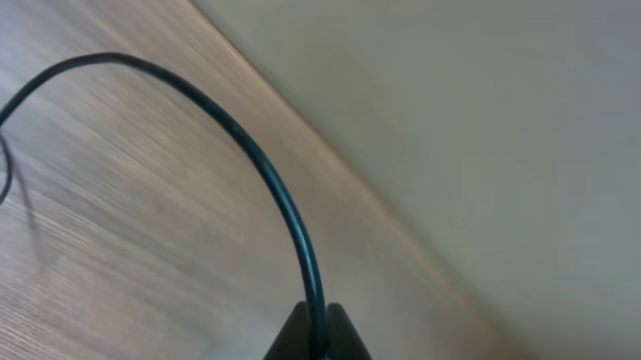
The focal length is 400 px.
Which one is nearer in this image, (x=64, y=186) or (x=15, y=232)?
(x=15, y=232)

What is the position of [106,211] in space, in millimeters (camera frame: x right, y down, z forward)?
(-192, 28, 356)

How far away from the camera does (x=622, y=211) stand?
16.24 inches

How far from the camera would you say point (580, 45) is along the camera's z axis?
31.3 cm

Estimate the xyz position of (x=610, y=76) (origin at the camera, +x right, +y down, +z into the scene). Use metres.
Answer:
(0.237, -0.084, 0.319)

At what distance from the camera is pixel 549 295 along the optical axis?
0.59 meters

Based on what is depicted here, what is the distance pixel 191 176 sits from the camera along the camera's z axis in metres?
0.41

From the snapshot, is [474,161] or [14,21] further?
[474,161]

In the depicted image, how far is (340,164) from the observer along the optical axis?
1.809 feet

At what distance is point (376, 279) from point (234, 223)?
0.24 m

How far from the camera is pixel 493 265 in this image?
1.942 feet

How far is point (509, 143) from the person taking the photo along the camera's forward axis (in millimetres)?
413

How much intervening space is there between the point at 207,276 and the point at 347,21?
29.2 centimetres

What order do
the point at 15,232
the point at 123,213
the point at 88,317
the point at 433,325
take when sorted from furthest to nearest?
1. the point at 433,325
2. the point at 123,213
3. the point at 88,317
4. the point at 15,232

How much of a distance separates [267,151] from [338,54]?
0.461ft

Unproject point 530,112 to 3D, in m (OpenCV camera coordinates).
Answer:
(0.199, -0.065, 0.374)

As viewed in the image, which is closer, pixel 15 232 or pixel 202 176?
pixel 15 232

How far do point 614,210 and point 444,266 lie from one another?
287mm

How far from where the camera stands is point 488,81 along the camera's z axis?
0.37 m

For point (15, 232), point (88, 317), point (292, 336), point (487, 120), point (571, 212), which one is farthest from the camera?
point (571, 212)

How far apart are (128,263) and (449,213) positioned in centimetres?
39.9

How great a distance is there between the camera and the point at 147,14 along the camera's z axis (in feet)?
1.32

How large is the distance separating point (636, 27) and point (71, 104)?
0.46 meters
